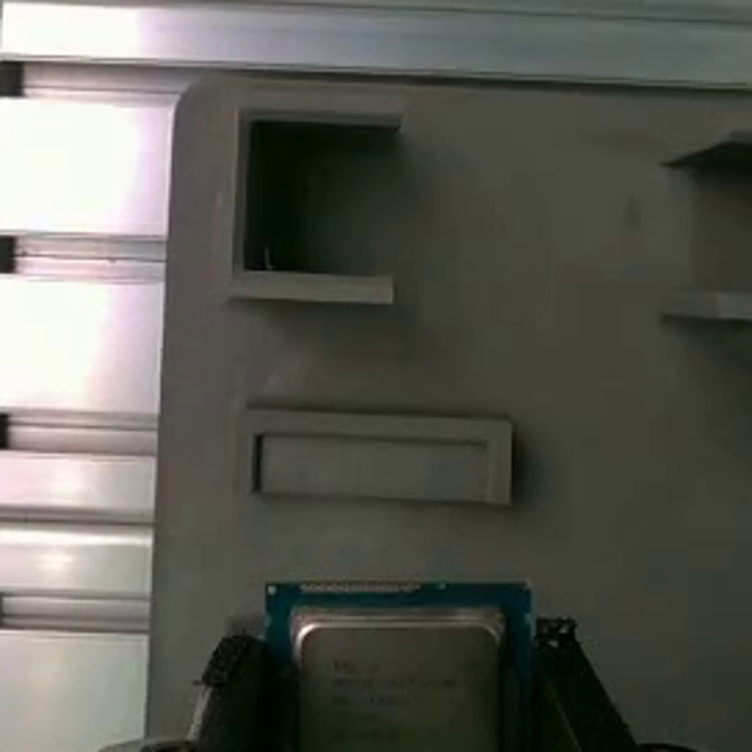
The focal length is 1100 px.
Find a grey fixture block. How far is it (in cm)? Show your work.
Pixel: (344, 457)
Edge pixels: (241, 451), (508, 462)
Span in the image = sqrt((508 - 241)**2 + (462 - 451)**2) = 267 px
True span ~ 5.6 cm
Depth = focal length * true span / span in the image = 1100 * 5.6 / 267 = 23.1 cm
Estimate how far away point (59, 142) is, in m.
0.247
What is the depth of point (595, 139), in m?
0.242
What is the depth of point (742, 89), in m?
0.250
